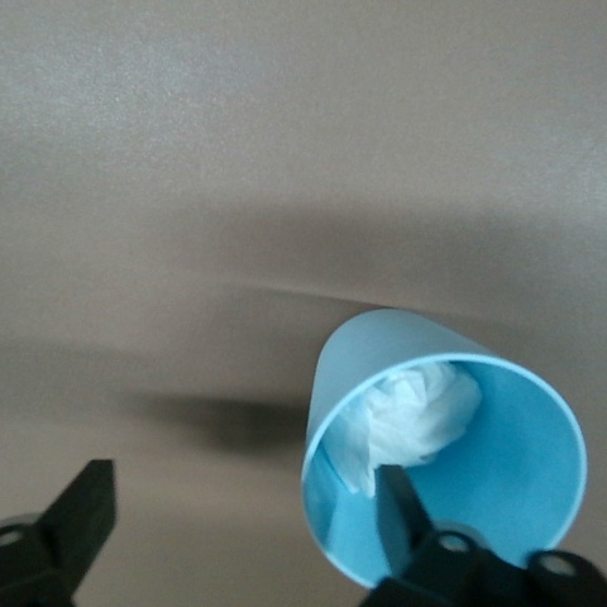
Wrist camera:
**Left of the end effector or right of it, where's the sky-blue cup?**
Right.

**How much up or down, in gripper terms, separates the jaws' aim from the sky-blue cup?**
Roughly 7 millimetres up.

